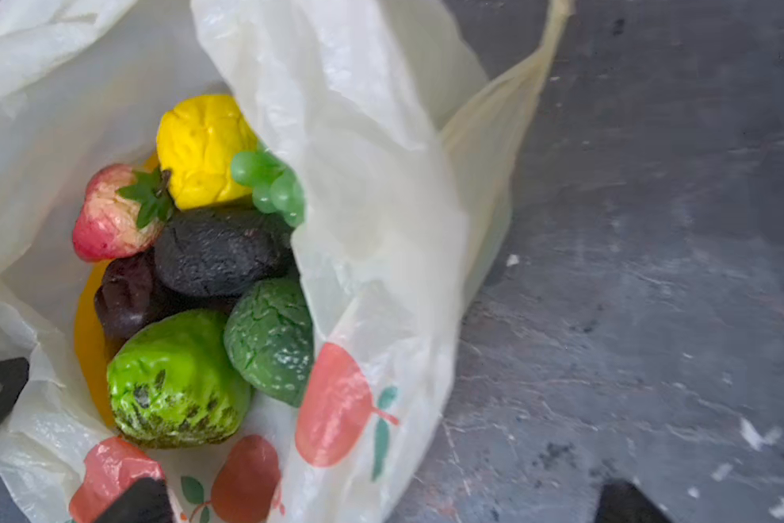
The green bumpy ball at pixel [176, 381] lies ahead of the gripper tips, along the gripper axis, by 13.7cm.
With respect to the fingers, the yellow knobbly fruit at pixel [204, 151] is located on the left.
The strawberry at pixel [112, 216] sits 26.6cm from the gripper's fingertips.
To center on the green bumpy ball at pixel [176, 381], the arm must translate left.
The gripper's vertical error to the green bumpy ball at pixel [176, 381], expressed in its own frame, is 10.8cm down.
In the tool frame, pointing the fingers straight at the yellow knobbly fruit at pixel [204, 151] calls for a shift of 9.7cm left and 2.4cm down.
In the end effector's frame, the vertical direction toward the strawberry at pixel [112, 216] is down.
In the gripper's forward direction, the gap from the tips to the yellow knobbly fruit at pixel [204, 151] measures 21.4cm.
